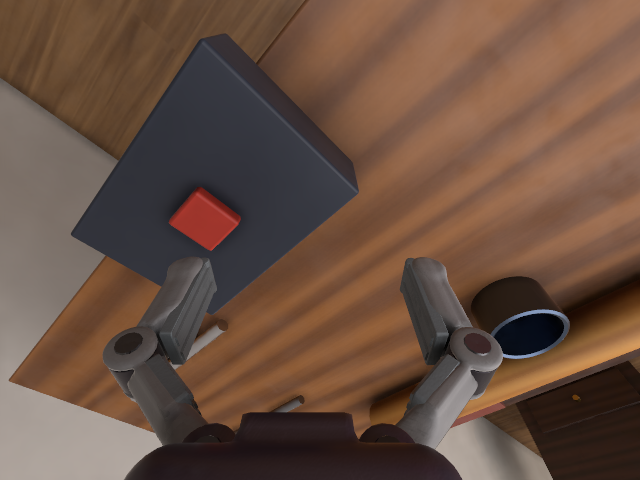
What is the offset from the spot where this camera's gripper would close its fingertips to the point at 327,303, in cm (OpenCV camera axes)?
(1.1, 4.4, 16.1)

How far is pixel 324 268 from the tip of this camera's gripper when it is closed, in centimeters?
13.8

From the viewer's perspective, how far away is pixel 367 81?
6.97 inches

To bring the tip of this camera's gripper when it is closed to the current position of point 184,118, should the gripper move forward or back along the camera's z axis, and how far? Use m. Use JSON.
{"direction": "forward", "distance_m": 0.029}

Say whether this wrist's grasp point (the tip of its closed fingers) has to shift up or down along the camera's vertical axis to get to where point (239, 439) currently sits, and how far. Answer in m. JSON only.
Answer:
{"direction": "down", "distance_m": 0.024}

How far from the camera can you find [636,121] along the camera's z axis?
0.622ft

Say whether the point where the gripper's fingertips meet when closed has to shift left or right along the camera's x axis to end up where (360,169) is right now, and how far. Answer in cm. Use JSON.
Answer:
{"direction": "right", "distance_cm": 3.1}

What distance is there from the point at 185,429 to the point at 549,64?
230 mm

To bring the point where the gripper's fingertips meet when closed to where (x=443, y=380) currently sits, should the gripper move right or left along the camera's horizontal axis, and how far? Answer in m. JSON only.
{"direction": "right", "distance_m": 0.034}

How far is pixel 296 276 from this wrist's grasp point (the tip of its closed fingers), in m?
0.144

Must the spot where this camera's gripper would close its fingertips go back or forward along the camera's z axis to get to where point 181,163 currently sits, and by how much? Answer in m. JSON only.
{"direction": "forward", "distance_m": 0.041}

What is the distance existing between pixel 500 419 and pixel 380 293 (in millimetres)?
2323

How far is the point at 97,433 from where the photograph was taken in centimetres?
58.2

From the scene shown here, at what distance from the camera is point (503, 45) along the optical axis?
0.548 ft

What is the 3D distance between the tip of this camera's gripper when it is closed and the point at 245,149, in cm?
7.5

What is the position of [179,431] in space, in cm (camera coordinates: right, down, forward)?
(-3.1, 4.2, 7.0)

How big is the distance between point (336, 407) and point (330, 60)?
36.8 centimetres

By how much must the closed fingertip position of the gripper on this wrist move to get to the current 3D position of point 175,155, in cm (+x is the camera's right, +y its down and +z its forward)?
(-6.7, -5.4, 3.9)

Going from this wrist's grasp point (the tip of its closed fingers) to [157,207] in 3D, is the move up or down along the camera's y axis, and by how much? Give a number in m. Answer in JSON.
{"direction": "up", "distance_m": 0.030}

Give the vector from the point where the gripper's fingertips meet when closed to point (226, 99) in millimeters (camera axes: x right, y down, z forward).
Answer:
(-38, -75, 24)
